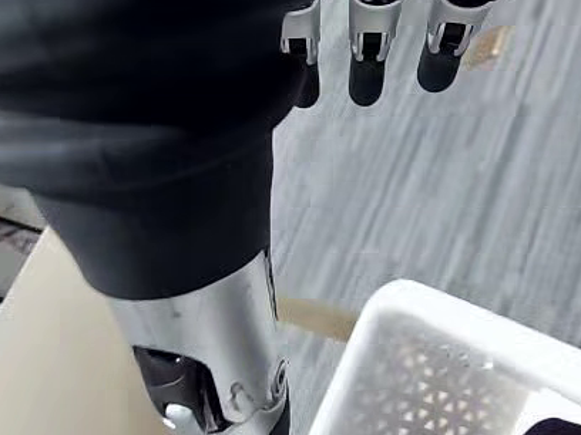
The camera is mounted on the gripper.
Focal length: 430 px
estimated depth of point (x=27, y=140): 0.054 m
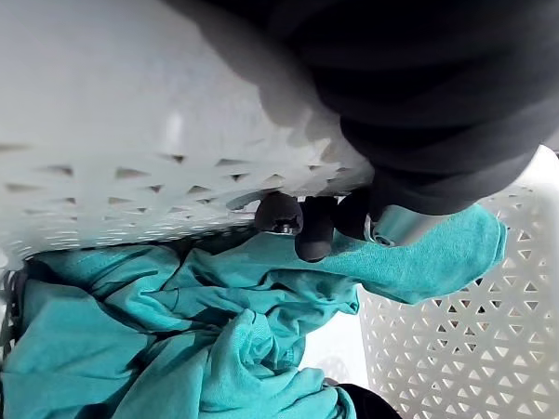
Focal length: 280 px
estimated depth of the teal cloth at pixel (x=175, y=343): 0.142 m
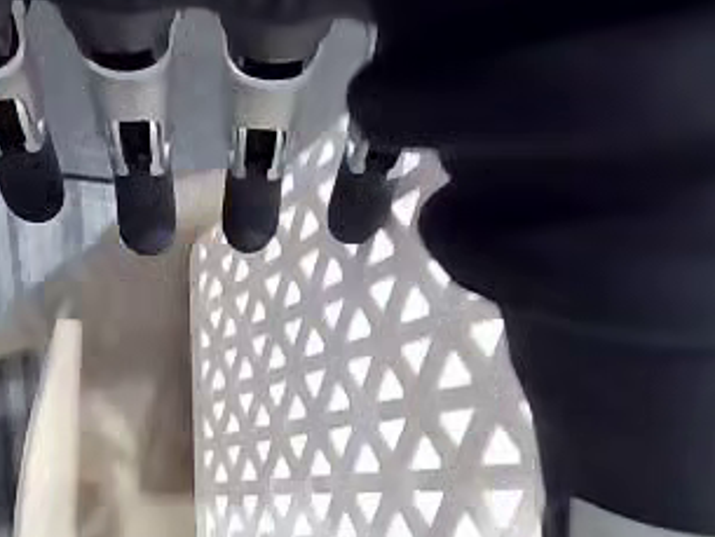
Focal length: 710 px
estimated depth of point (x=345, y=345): 0.181 m
